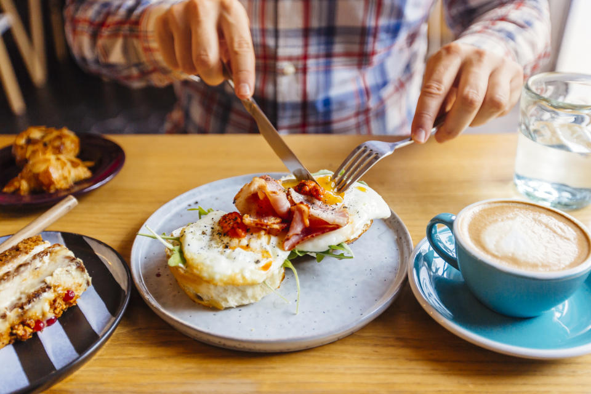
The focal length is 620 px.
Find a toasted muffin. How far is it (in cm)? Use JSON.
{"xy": [228, 263], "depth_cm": 48.1}
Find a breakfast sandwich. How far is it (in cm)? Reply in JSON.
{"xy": [268, 237], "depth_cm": 50.9}
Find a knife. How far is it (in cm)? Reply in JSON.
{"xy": [273, 135], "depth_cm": 62.9}
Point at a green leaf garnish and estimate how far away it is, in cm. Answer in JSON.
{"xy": [326, 253], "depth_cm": 52.7}
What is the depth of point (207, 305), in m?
0.49
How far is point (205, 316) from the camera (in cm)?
48.2
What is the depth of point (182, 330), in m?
0.47
